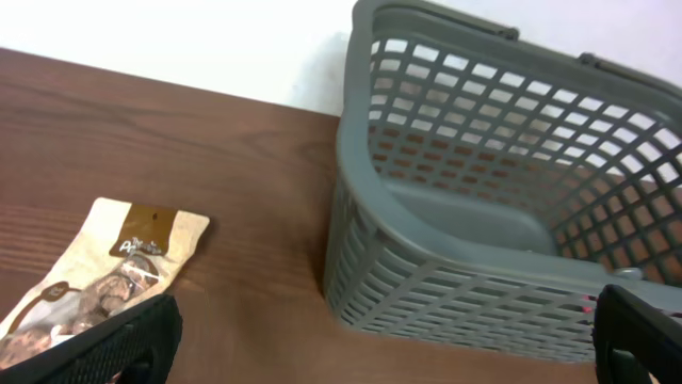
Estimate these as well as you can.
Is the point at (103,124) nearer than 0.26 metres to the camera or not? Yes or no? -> No
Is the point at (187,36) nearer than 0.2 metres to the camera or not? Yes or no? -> No
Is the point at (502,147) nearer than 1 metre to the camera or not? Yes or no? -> Yes
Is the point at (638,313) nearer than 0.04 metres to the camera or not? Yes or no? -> No
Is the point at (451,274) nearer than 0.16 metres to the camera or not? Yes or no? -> No
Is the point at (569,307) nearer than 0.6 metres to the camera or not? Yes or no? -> Yes
